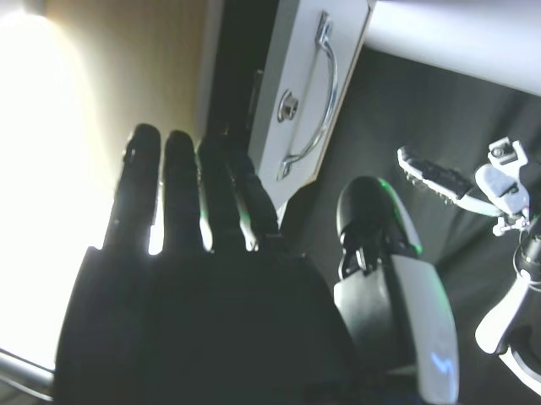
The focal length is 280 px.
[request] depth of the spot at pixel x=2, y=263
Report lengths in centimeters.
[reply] 29 cm.
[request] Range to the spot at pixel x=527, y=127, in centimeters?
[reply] 74 cm.
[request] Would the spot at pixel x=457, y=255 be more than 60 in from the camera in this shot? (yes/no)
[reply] No.
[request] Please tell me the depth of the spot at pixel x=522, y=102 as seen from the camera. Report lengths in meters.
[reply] 0.73 m.
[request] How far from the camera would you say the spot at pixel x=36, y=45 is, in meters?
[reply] 0.22 m.
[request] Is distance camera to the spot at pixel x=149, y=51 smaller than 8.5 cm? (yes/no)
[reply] No.
